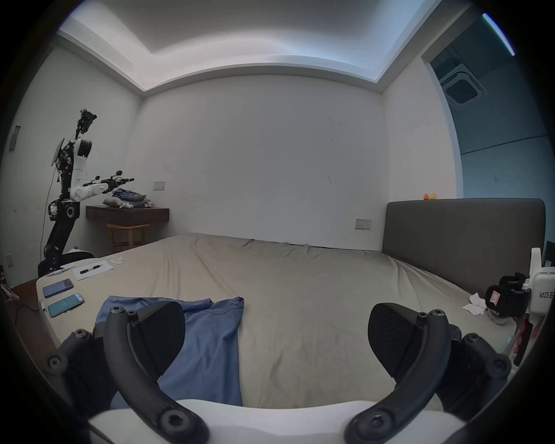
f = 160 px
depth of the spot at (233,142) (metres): 1.45
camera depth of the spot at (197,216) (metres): 1.53
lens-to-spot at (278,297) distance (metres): 0.57
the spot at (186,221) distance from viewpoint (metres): 1.54
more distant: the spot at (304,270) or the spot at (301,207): spot at (301,207)
